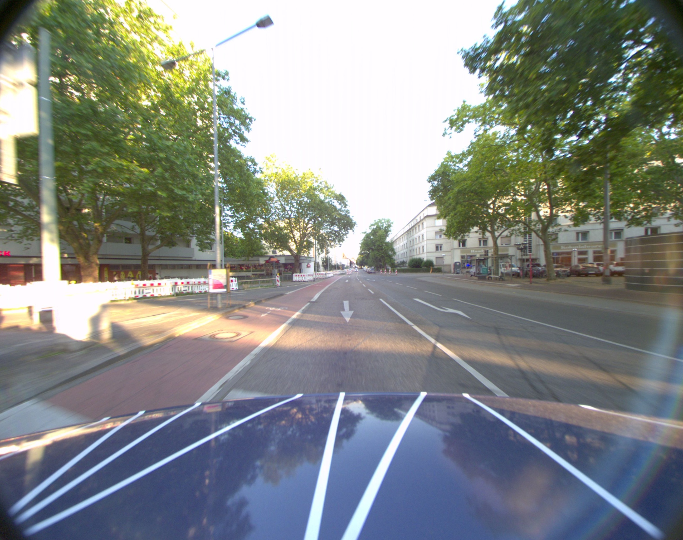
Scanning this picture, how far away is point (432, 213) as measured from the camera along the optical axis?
56984 millimetres

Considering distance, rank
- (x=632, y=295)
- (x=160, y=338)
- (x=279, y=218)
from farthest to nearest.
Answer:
(x=279, y=218) > (x=632, y=295) > (x=160, y=338)

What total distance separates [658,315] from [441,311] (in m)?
7.31

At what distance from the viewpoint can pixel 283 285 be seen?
2609cm

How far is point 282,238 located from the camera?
29369mm

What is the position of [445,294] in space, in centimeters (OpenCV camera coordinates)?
(646, 138, 1504)

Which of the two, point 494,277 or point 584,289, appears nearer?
point 584,289

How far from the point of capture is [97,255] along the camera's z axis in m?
18.4

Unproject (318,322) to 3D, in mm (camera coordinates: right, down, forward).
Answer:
(-795, 1646, 8026)

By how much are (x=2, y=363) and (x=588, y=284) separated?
2718cm

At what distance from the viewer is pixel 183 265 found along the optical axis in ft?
119

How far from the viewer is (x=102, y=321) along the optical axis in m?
4.83

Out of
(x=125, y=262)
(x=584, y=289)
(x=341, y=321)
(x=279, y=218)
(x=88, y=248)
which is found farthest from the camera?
(x=279, y=218)

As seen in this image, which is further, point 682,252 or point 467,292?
point 467,292

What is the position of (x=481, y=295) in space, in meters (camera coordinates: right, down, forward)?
(8.50, 1.41, 14.73)

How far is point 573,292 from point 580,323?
9.64 metres

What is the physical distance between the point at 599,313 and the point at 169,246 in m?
38.9

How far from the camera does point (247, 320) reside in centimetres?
820

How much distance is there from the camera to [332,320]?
8.07 meters

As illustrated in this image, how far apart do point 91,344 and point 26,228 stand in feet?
84.3

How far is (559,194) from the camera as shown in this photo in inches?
923

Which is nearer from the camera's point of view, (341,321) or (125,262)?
(341,321)

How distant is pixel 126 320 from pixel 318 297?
892 centimetres
